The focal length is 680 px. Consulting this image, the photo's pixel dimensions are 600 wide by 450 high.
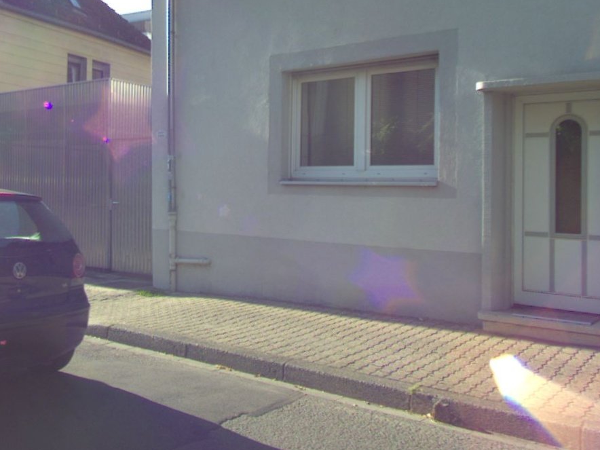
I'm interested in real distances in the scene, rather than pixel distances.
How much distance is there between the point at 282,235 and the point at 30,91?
5.83 metres

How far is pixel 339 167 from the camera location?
755 centimetres

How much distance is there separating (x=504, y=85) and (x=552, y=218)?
1247 millimetres

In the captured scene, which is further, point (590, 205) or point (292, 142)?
point (292, 142)

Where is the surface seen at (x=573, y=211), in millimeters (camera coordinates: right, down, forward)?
(2367, -137, 6639)

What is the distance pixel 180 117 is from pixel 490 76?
3.91 m

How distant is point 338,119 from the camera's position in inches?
340

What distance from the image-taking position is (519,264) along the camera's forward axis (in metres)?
6.87

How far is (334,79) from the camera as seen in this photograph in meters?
8.32

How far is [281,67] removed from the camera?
26.0 ft

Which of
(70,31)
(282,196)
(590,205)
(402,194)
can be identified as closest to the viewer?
(590,205)

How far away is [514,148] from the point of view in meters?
6.85

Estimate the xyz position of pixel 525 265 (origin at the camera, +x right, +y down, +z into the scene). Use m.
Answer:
(2.03, 0.34, 6.88)

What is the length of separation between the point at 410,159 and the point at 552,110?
4.28 feet

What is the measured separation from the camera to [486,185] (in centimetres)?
667

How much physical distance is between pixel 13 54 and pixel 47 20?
6.17ft

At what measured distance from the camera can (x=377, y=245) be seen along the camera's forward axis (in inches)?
291

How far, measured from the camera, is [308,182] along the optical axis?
779 cm

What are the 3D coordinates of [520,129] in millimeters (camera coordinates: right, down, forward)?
(2010, -891, 6836)

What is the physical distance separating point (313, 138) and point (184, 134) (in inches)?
66.2

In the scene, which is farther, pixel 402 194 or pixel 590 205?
pixel 402 194

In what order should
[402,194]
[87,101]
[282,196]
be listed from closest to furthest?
1. [402,194]
2. [282,196]
3. [87,101]

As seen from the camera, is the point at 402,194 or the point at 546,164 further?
the point at 402,194
